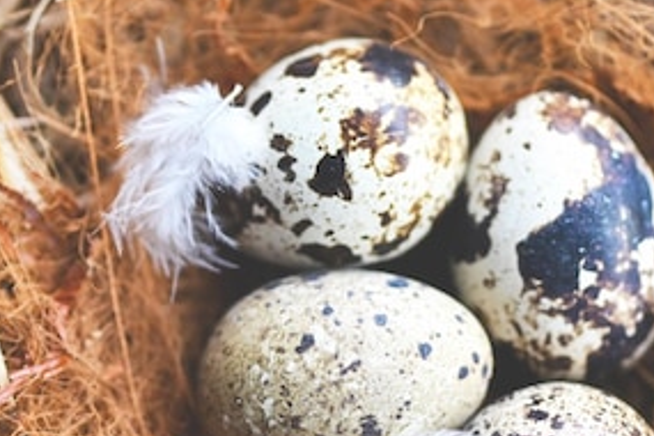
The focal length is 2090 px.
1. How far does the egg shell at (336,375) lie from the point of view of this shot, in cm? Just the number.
22.9
